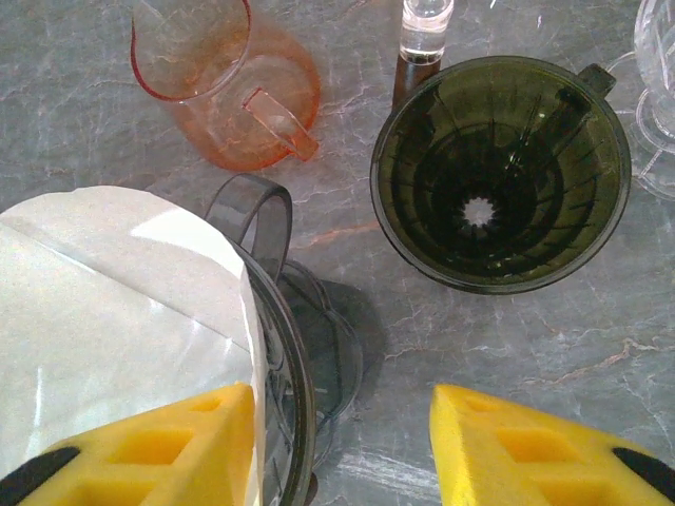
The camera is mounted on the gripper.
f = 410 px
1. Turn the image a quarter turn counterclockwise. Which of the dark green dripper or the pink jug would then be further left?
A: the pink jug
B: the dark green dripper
A
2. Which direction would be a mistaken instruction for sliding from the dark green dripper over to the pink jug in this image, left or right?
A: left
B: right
B
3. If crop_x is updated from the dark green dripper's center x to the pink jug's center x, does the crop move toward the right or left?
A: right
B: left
B
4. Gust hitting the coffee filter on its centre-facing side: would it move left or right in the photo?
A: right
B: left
B
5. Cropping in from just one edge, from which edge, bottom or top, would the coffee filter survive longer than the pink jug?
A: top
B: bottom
A
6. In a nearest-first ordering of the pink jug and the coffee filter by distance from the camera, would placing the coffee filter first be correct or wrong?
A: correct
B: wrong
A
